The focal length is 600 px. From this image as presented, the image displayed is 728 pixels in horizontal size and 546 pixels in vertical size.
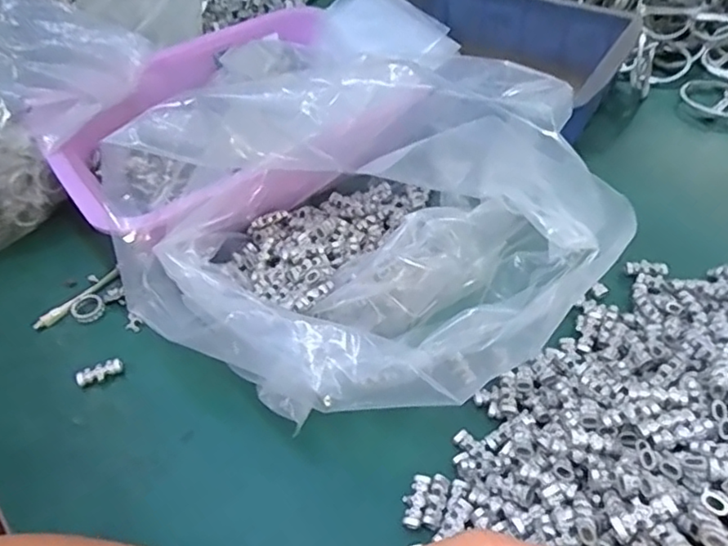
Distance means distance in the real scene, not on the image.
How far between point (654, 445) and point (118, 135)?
351 millimetres

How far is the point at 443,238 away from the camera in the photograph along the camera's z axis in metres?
0.39

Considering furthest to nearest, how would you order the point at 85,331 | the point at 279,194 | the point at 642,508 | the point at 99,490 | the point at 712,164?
the point at 712,164 → the point at 279,194 → the point at 85,331 → the point at 99,490 → the point at 642,508

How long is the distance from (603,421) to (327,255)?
0.21 meters

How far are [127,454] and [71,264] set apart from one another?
0.586 feet

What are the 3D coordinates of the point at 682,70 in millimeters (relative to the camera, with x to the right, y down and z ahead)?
(332, -211, 622)

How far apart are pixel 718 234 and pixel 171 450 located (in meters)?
0.48

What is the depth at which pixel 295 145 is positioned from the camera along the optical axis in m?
0.41

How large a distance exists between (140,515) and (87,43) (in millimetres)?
353

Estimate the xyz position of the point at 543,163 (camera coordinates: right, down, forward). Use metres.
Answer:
(0.116, -0.071, 0.386)

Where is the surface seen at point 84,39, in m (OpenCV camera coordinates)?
(-0.220, -0.184, 0.469)

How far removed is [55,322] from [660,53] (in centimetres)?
63.9

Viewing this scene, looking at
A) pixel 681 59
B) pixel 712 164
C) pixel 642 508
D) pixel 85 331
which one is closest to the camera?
pixel 642 508

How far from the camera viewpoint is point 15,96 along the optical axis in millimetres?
454

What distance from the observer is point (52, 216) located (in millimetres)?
513

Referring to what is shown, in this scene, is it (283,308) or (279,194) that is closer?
(283,308)

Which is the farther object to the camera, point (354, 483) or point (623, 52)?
point (623, 52)

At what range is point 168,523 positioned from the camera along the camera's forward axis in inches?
14.66

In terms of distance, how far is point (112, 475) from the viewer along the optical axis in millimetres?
375

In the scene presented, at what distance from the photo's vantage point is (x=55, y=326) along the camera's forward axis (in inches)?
17.65

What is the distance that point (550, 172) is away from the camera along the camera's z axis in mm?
386

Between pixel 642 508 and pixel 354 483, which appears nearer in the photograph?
pixel 642 508

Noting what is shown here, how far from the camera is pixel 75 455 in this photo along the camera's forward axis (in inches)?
15.21
